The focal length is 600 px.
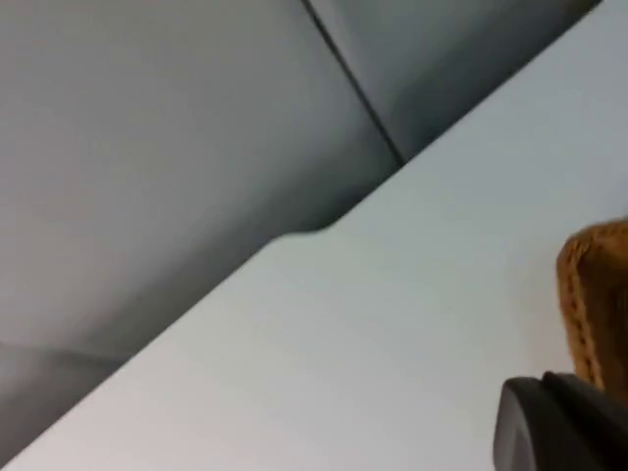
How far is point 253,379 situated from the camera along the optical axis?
54.2cm

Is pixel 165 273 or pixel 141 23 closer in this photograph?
pixel 141 23

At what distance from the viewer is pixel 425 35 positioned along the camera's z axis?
1.618 feet

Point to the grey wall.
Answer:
(178, 147)

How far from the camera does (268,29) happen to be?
0.43 meters

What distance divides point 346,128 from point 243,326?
0.674 ft

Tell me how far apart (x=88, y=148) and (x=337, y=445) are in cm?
30.2

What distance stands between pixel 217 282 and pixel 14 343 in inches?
7.56

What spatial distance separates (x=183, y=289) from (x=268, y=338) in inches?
4.55

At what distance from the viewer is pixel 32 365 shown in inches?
22.77

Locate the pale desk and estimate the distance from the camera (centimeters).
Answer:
[373,343], 51.5 centimeters

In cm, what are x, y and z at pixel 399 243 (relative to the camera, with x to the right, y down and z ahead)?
(7.3, -0.2, 53.5)

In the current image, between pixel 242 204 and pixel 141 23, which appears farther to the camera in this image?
pixel 242 204

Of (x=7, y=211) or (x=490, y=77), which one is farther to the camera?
(x=490, y=77)

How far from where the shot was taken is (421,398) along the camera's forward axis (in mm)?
487

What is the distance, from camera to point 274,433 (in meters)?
0.52

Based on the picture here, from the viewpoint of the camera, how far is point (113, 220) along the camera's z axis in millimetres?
486

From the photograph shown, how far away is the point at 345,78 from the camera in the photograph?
490mm

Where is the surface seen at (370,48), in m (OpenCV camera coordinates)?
(0.040, -0.152, 0.464)

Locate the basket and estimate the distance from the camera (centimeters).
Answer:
(594, 295), 42.4 centimeters
